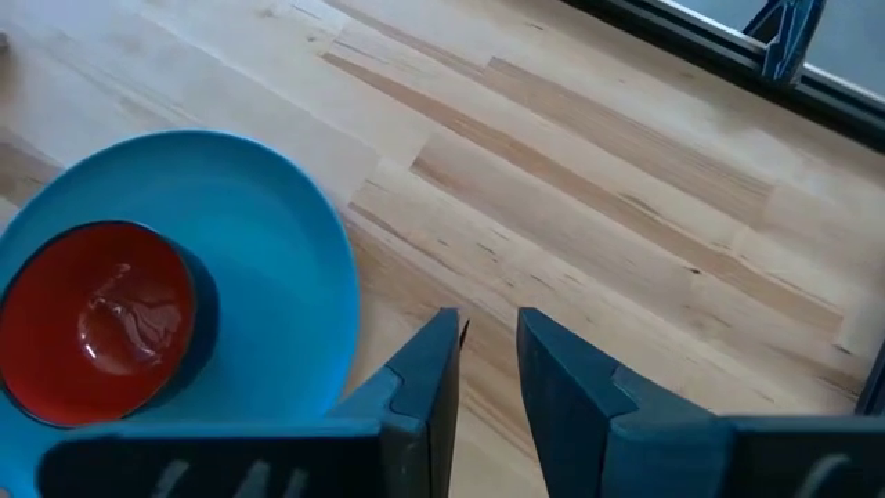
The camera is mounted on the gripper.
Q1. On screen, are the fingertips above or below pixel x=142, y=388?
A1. above

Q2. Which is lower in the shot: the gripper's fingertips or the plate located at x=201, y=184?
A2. the gripper's fingertips

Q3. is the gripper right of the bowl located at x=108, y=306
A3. yes

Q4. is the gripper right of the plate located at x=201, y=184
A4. yes

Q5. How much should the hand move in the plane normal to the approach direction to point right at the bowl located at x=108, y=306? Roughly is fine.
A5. 24 centimetres left, then 8 centimetres down

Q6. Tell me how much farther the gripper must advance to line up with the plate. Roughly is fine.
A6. 24 centimetres

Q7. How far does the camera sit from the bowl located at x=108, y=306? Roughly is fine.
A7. 30 centimetres

